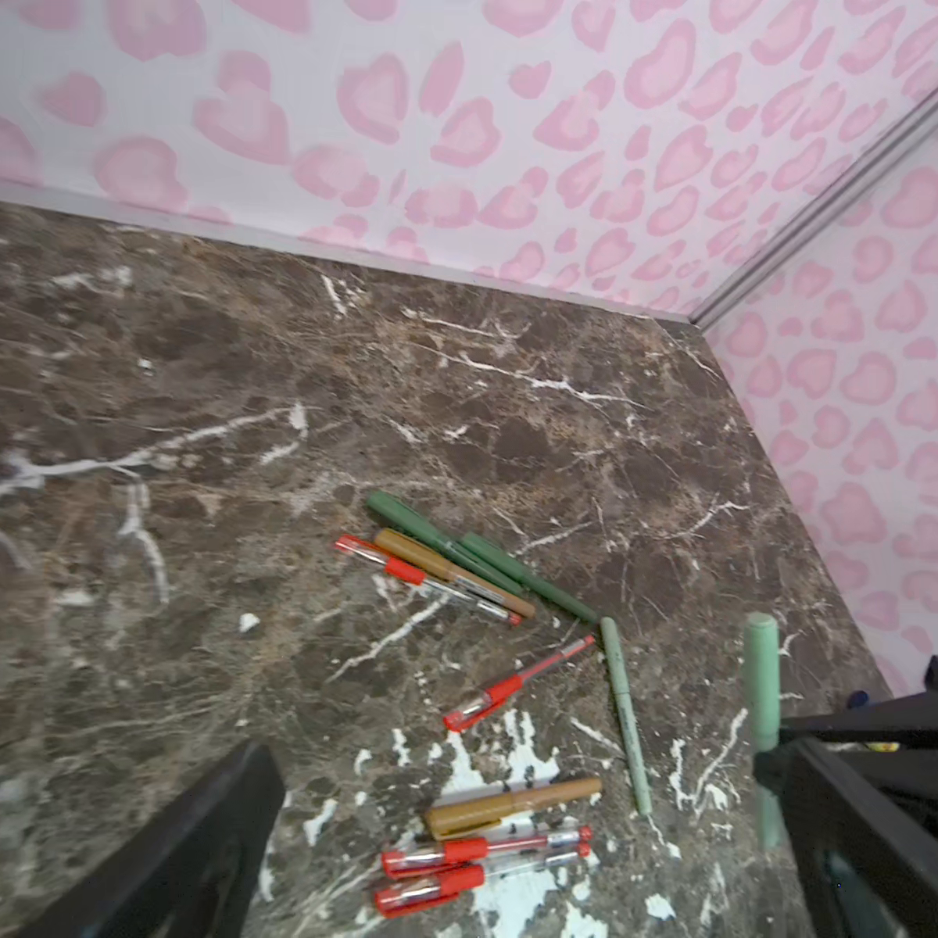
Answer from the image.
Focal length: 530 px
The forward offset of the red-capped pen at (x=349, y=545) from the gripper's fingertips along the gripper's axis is 235 millimeters.
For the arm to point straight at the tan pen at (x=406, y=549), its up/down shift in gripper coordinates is 132 millimeters down.
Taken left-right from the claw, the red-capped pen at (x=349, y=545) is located 121 millimeters left.
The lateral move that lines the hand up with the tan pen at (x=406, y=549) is 87 millimeters left.
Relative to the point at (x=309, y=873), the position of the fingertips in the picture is higher.
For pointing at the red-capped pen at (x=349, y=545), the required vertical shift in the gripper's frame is down.
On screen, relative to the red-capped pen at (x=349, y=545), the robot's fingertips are lower.
